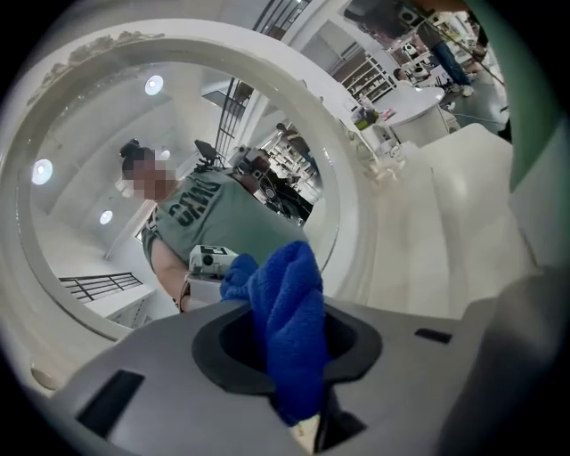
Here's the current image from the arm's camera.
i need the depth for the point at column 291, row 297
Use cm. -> Approx. 7.1 cm
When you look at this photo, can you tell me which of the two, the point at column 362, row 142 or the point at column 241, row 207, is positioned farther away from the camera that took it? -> The point at column 241, row 207
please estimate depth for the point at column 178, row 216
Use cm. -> Approx. 41.8 cm
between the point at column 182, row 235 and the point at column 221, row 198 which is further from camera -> The point at column 221, row 198
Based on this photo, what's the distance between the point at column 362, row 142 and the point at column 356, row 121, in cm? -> Approx. 5.4 cm
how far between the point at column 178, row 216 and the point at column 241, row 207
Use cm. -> Approx. 24.1 cm
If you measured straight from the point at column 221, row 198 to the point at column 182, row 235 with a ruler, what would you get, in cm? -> Approx. 19.8 cm
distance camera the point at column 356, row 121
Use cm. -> Approx. 23.7 cm
